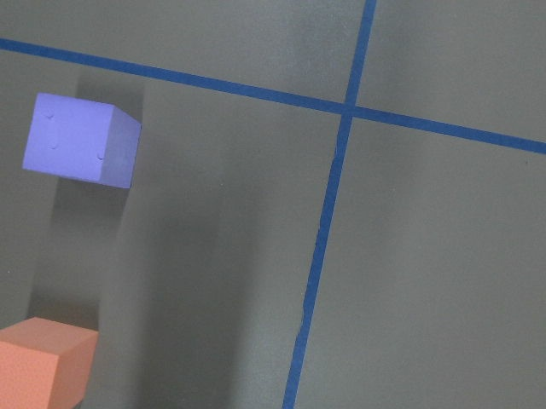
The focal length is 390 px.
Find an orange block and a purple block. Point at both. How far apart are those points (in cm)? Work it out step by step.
Orange block: pixel (46, 355), depth ≈ 28.7 cm
Purple block: pixel (82, 140), depth ≈ 29.9 cm
Gap in the image plane ≈ 16.1 cm
Depth gap = 29.9 - 28.7 = 1.2 cm
Distance = sqrt(gap in the image plane^2 + depth gap^2) = sqrt(16.1^2 + 1.2^2) = 16.1 cm
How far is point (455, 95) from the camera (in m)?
0.35
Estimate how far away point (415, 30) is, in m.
0.36
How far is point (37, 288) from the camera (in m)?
0.35
